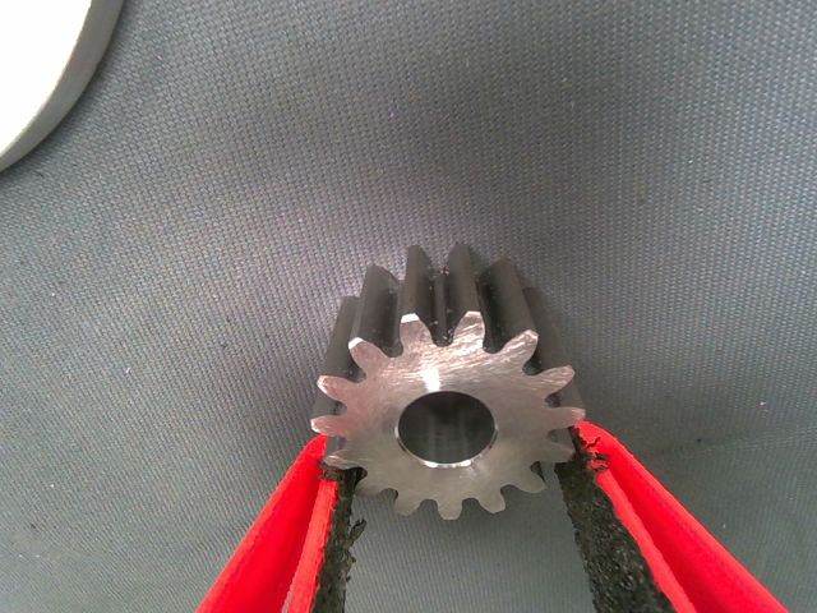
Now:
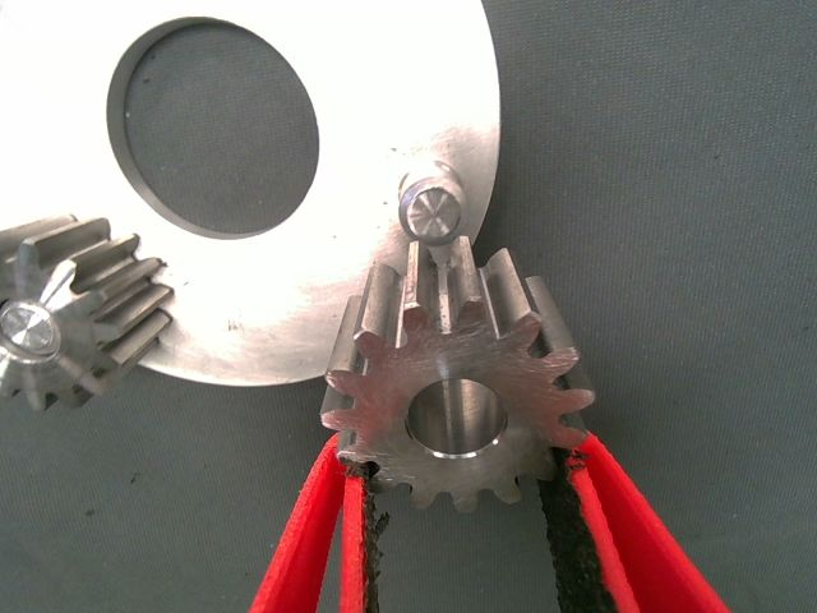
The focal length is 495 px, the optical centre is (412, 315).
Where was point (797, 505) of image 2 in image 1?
out of view
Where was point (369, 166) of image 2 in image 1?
out of view
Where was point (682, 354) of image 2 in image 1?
[651, 93]
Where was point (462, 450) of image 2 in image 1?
moved
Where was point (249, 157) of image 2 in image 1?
out of view
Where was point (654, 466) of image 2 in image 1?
[618, 329]
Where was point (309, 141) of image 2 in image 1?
out of view
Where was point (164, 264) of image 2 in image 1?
out of view
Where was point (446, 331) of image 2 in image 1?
moved
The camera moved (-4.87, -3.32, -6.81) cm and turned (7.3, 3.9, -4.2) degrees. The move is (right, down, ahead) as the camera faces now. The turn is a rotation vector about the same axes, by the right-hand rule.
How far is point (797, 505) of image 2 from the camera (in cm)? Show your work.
In image 1: out of view, so can't triangulate
Depth: about 17.0 cm
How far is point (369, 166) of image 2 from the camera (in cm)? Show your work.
In image 1: out of view, so can't triangulate
Depth: about 12.0 cm
